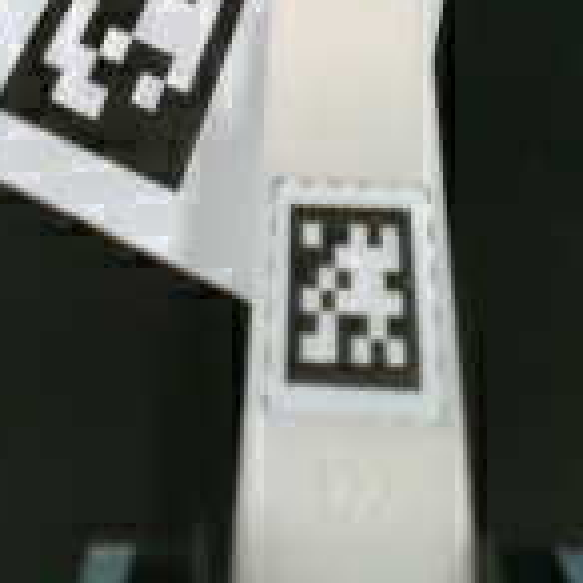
- Find the distance between the spot at (321,125) and the camera. [mm]
- 109 mm
- Please compute the straight-line distance between the spot at (437,293) and the spot at (581,437). [mm]
- 45 mm
- Estimate the true distance between the spot at (353,397) and the spot at (321,125). [mm]
- 32 mm
- Can you tell how far the spot at (529,413) is from the camera (mm)?
- 123 mm
